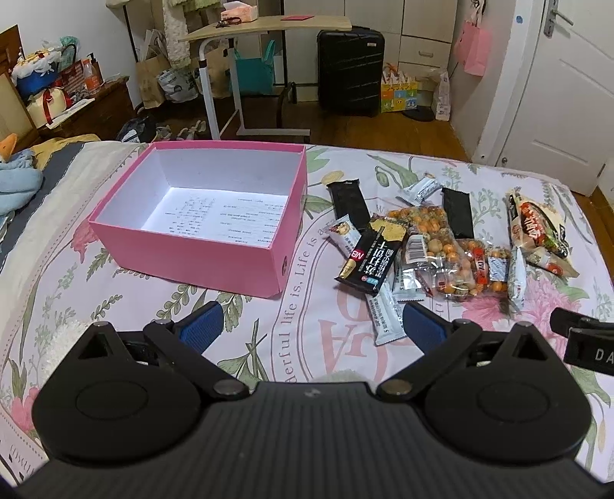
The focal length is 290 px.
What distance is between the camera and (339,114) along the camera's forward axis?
1639mm

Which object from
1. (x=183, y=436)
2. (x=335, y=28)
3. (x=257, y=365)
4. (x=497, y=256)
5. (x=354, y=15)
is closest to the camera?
(x=183, y=436)

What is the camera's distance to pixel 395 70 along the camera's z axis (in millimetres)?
1546

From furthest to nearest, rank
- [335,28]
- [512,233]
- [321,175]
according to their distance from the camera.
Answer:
1. [335,28]
2. [321,175]
3. [512,233]

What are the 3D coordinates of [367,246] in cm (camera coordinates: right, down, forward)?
(7.6, 1.3, 38.1)

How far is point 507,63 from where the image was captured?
87.8cm

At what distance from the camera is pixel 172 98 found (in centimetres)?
145.2

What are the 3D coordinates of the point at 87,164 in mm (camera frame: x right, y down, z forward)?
(-661, -214, 638)

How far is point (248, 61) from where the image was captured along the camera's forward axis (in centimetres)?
128.1

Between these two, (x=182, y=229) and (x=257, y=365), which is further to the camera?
(x=182, y=229)

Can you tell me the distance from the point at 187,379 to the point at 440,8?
6.494ft

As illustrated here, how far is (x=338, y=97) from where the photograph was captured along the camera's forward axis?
1530 mm

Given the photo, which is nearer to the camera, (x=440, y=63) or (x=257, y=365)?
(x=257, y=365)

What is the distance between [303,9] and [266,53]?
36.6 cm

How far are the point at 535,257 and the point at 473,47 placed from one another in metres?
1.233

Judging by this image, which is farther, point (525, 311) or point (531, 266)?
point (531, 266)

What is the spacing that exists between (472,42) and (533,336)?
155.1cm

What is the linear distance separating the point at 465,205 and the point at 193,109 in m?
1.779

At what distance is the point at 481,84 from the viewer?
3.693ft

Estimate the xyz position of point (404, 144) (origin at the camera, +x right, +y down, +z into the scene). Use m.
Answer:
(0.509, -0.497, 1.441)

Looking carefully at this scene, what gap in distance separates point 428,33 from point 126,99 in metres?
1.735

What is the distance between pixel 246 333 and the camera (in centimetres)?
34.6

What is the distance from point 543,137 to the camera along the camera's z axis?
3.513 feet
